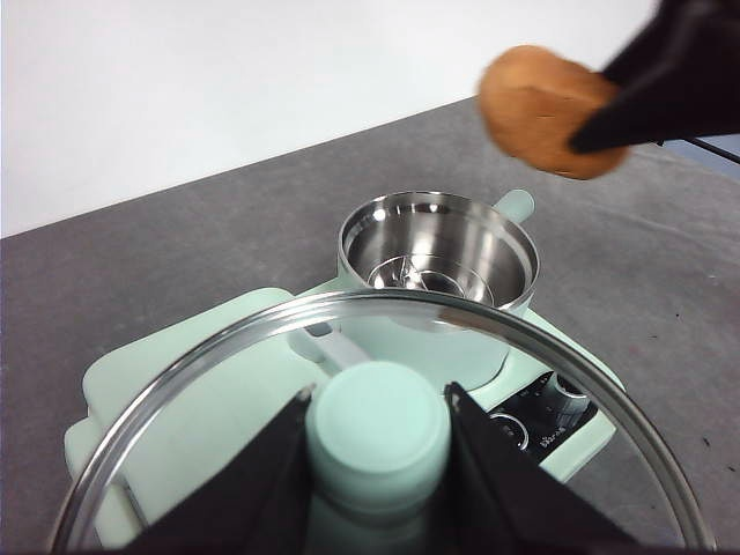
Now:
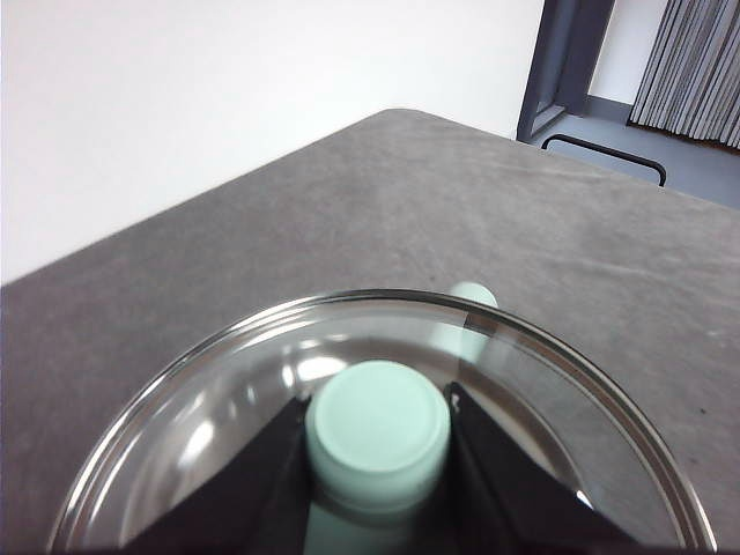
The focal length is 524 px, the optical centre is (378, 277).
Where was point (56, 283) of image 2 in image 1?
[267, 172]
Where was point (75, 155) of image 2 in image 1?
[290, 92]
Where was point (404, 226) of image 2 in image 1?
[497, 172]
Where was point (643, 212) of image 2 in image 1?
[697, 190]
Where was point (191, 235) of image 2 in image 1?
[349, 157]
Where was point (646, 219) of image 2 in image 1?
[698, 196]
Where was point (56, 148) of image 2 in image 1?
[281, 86]
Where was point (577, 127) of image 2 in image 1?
hidden
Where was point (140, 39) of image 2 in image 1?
[341, 20]
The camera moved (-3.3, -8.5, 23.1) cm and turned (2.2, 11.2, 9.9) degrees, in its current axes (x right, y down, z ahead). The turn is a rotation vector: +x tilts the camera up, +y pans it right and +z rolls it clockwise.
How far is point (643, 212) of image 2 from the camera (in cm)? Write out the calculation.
Match in image 1: (697, 190)
Lens distortion: small
Without the rotation = (697, 190) rotated by (-2.2, -11.2, -9.9) degrees = (553, 177)
Disparity in x = 553 - 643 = -90 px
Pixels from centre = 553 - 378 = 175 px
Depth = (focal length * move right - pixels from centre * move ahead) / disparity = (524 * (-3.3) - 175 * 23.1) / (-90) = (-1729.2 - 4042.5) / (-90) = -5771.7 / (-90) = 64.1 cm
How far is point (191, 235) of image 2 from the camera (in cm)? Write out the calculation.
Match in image 1: (349, 157)
Lens distortion: small
Without the rotation = (349, 157) rotated by (-2.2, -11.2, -9.9) degrees = (226, 190)
Disparity in y = 190 - 235 = -45 px
Pixels from centre = 190 - 277 = -87 px
Depth = (focal length * move down - pixels from centre * move ahead) / disparity = (524 * (-8.5) - (-87) * 23.1) / (-45) = (-4454 - (-2009.7)) / (-45) = -2444.3 / (-45) = 54.3 cm
